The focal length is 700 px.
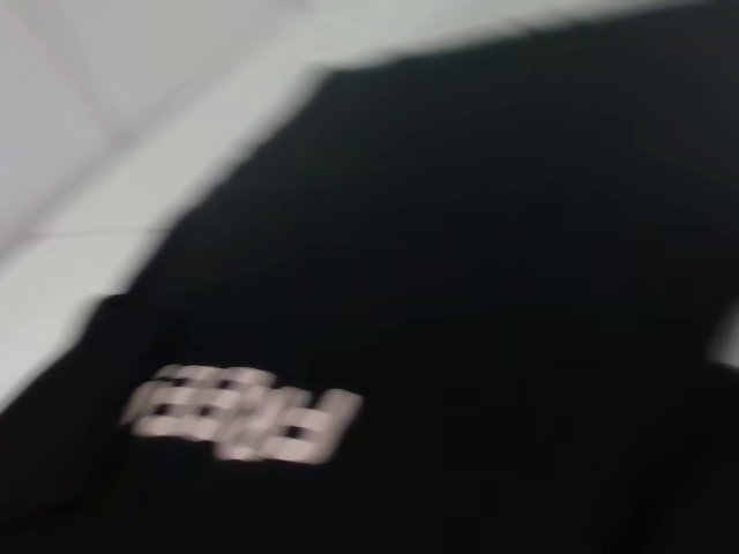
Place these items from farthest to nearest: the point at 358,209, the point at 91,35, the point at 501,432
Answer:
the point at 91,35
the point at 358,209
the point at 501,432

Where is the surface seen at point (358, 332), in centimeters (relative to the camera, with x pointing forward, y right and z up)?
(41.6, -1.1, -3.2)

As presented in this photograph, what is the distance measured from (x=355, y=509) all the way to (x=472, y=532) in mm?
61

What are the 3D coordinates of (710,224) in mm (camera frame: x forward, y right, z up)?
(349, 165, 27)

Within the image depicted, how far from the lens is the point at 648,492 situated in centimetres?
26.4

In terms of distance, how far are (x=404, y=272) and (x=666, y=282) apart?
0.16 metres

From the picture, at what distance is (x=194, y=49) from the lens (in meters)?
1.07

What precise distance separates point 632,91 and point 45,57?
73.7 centimetres

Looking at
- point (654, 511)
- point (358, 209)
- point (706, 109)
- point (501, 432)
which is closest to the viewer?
point (654, 511)

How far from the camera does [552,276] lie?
1.228ft

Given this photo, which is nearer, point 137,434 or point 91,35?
point 137,434

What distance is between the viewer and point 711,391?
28.1 centimetres

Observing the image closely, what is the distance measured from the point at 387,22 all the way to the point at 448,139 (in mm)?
354

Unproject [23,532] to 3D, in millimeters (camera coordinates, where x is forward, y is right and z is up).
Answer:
(422, -211, -152)

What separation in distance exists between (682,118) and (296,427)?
0.29 metres

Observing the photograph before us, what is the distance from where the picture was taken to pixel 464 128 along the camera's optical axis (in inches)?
21.49

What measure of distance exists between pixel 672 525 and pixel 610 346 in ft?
0.30

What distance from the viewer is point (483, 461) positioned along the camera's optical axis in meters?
0.31

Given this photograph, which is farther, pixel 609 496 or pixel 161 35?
pixel 161 35

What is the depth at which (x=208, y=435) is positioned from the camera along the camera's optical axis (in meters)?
0.41

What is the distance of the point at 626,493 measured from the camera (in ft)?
0.88

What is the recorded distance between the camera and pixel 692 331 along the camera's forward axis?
307mm

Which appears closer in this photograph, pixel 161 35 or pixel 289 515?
pixel 289 515
